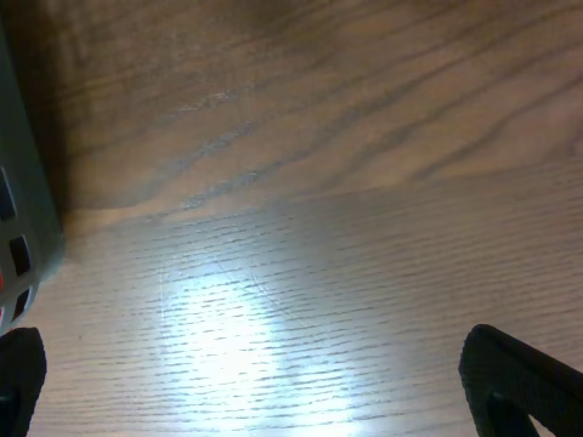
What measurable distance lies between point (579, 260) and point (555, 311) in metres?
0.030

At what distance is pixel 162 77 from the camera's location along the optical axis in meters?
0.212

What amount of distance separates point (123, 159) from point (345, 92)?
5.19 inches

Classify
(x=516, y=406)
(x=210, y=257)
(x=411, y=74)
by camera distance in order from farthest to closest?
(x=210, y=257)
(x=411, y=74)
(x=516, y=406)

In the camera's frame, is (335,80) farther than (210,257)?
No

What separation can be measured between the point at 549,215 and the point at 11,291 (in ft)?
0.901

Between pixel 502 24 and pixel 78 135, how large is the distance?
232 mm

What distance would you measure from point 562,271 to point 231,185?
0.603 feet

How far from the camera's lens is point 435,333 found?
23.6 centimetres

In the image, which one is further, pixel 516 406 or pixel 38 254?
pixel 38 254

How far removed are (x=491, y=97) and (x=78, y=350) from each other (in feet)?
0.965

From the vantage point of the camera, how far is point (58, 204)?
0.235 meters

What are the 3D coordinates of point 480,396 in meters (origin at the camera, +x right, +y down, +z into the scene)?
(0.039, 0.037, 0.086)

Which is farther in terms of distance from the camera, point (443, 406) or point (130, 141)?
point (443, 406)

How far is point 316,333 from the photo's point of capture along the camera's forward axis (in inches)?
9.51

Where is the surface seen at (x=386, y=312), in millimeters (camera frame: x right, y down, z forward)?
(55, 55, 235)

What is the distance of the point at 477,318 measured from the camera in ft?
0.759

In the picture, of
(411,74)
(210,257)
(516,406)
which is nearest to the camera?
(516,406)

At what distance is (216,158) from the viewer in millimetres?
221

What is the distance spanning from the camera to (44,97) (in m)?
0.219

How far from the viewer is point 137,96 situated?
0.707 feet

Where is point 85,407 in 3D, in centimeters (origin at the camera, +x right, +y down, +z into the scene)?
(-14.9, 13.7, 27.1)

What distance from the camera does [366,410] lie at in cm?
25.2
